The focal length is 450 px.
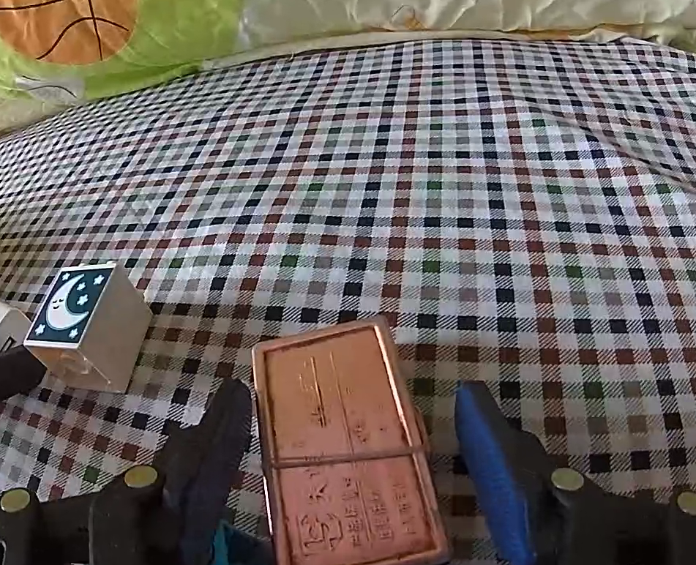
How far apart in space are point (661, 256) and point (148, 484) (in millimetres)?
184

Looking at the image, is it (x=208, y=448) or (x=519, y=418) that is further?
(x=519, y=418)

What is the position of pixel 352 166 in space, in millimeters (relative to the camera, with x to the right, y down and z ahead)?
(2, -56, 212)

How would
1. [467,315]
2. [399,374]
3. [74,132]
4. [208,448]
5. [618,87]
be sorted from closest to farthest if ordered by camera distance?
[208,448], [399,374], [467,315], [618,87], [74,132]

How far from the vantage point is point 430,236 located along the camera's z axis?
0.174 metres

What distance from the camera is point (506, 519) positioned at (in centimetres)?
6.6

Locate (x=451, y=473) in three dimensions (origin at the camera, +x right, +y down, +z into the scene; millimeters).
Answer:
(29, 53, 115)

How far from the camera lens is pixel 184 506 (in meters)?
0.069

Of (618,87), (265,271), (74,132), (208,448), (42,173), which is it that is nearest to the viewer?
(208,448)

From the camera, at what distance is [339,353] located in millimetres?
124

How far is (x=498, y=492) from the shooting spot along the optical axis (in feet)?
0.239

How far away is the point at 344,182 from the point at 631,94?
18.6 centimetres

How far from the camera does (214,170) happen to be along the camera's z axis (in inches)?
9.10

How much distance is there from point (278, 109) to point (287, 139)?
3.5 centimetres

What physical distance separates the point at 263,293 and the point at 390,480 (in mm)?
92

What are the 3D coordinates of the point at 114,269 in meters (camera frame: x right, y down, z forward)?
(-0.084, -0.004, 0.147)

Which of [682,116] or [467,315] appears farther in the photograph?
[682,116]

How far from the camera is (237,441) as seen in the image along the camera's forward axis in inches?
3.74

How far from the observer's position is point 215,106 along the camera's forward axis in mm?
280

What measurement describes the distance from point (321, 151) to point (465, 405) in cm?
16.1

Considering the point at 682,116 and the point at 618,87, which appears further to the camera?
the point at 618,87

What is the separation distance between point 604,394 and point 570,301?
3.7 centimetres

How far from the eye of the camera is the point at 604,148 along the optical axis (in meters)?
0.188
